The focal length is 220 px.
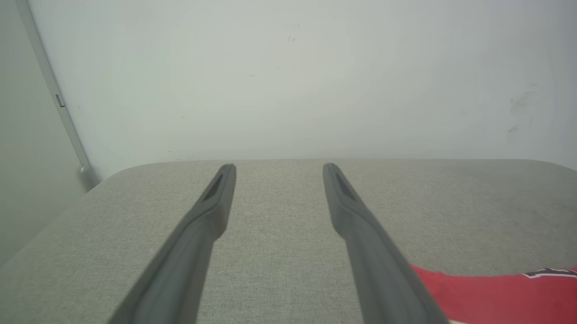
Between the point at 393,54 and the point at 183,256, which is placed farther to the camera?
the point at 393,54

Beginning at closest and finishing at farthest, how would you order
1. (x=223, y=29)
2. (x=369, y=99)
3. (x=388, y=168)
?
1. (x=388, y=168)
2. (x=223, y=29)
3. (x=369, y=99)

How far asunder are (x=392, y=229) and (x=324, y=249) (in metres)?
0.102

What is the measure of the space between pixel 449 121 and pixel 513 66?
0.229 m

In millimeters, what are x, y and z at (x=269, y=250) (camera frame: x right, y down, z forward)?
(-22, 115, 266)

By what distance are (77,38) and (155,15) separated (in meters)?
0.223

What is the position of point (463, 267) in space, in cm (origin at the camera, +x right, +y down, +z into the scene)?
(19.9, 12.9, 24.3)

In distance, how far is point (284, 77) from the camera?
1.979ft

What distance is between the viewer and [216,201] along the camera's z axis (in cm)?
8.1

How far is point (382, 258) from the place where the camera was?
0.202 ft

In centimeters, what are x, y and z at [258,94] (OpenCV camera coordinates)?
(-8.3, -17.1, 62.1)

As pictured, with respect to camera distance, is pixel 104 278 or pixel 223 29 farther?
pixel 223 29

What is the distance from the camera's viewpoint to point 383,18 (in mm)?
548

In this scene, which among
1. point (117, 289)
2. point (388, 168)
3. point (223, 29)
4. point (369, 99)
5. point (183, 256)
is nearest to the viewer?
point (183, 256)

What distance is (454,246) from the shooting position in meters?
0.270

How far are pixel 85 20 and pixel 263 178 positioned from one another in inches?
23.85

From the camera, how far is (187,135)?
676mm

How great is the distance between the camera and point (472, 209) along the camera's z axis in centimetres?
33.2

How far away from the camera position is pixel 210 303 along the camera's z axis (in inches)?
8.29

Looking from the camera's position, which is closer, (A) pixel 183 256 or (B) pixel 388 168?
(A) pixel 183 256

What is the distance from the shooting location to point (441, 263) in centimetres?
24.8

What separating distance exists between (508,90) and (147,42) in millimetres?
1036

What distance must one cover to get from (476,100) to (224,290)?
82.3cm
